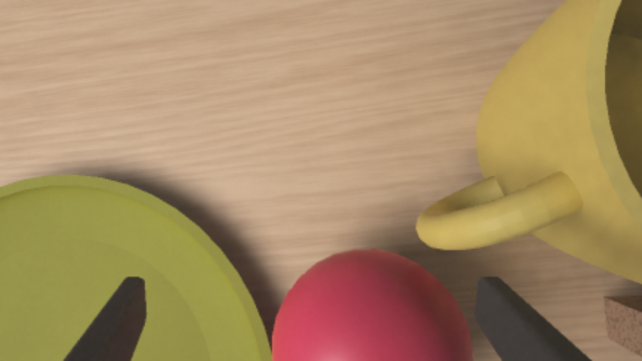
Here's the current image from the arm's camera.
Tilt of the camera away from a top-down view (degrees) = 3
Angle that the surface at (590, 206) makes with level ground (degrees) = 90
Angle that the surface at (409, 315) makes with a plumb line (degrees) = 53
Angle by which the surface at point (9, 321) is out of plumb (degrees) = 90
